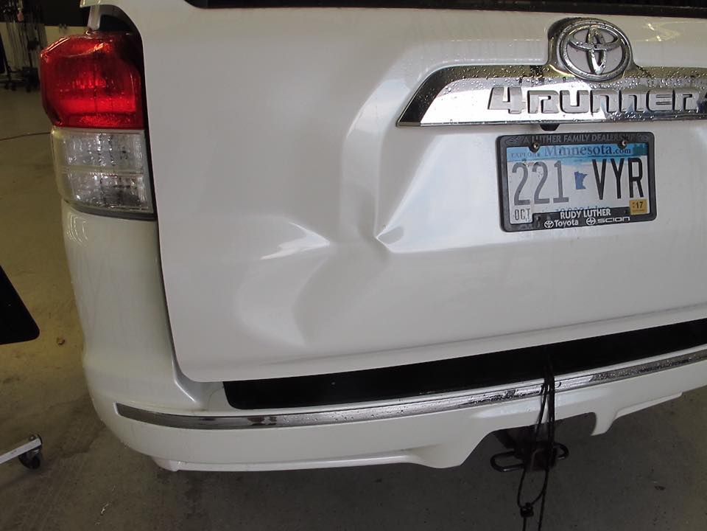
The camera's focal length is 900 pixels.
Prompt: How much length does the license plate seen at (x=575, y=180) have? Use metres. No need to be exact.
Response: 0.3

Prompt: will need to grip the red taillight lens seen at (x=93, y=82), how wide is it
Use metres. No need to be exact.
Response: 0.2

Prompt: Would a 0.07 m slot accommodate the toyota emblem seen at (x=593, y=49) widthwise?
Response: no

